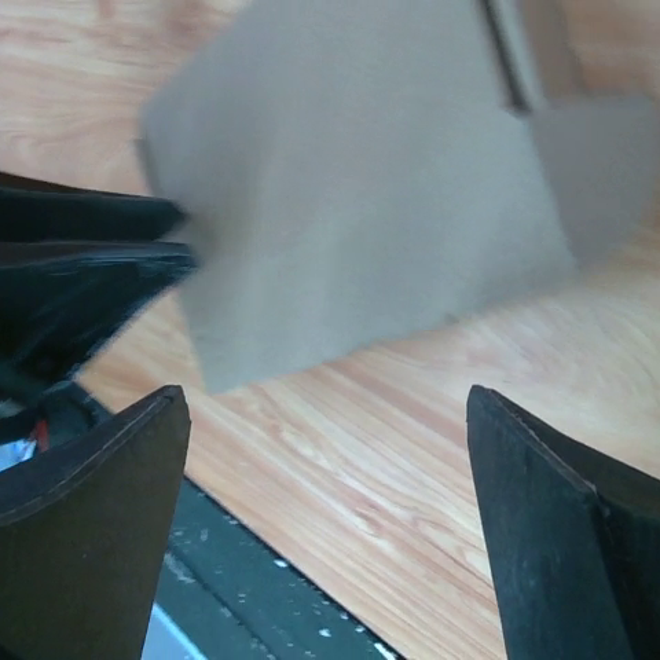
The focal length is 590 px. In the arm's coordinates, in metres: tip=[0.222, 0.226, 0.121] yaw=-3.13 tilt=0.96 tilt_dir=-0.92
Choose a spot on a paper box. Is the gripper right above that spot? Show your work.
Paper box: at (355, 179)
Going straight down, the gripper lands at: (497, 337)
Error right in the image ≈ -0.025 m
Error up in the image ≈ 0.059 m
Image right, in the arm's axes = (cos(yaw), sin(yaw)) = (cos(-3.13), sin(-3.13)) = (-1.000, -0.012)
Image up, in the arm's axes = (-sin(yaw), cos(yaw)) = (0.012, -1.000)
Move = error right × image right + error up × image up = -0.025 × (-1.000, -0.012) + 0.059 × (0.012, -1.000) = (0.026, -0.059) m
Goal = tip + move = (0.222, 0.226) + (0.026, -0.059) = (0.248, 0.167) m
Length of the move = √(0.026² + (-0.059)²) = 0.064 m
Lined up (within 0.02 m)? 0.064 ≥ 0.02, so no
